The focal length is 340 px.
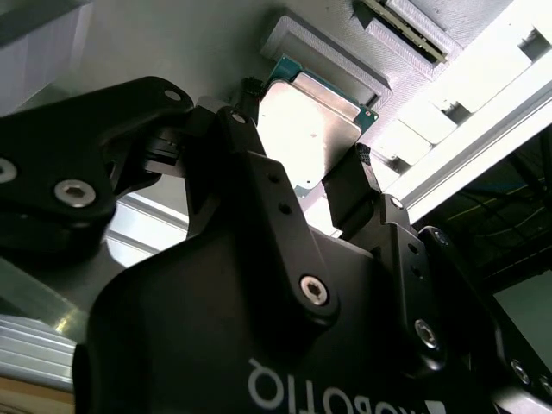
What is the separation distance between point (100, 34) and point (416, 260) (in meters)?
0.157

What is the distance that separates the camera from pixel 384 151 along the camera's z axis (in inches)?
7.62

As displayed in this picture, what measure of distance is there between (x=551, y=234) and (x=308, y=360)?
5.551ft

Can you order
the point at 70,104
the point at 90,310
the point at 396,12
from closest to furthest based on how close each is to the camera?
the point at 90,310
the point at 70,104
the point at 396,12

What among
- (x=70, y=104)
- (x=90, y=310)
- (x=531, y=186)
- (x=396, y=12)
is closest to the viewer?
(x=90, y=310)

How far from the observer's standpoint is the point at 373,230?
12.4cm

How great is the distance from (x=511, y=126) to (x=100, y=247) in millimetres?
199

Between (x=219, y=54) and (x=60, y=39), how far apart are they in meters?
0.064

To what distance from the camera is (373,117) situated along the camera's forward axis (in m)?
0.154

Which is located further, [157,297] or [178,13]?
[178,13]

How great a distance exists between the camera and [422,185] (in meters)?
0.208

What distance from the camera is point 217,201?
0.102 metres

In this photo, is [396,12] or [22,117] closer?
[22,117]

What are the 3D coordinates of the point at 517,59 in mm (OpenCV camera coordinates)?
(113, -68, 157)

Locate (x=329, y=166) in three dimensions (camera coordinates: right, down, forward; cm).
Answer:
(2.6, -1.9, 16.5)

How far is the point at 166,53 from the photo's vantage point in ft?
0.502

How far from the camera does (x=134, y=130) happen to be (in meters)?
0.092

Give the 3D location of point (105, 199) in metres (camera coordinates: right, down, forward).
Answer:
(-0.034, -0.001, 0.068)

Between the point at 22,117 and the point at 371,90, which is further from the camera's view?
the point at 371,90

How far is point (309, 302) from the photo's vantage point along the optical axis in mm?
66

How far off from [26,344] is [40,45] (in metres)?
0.390

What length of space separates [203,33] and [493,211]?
1.425 metres

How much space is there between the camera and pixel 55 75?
0.488ft
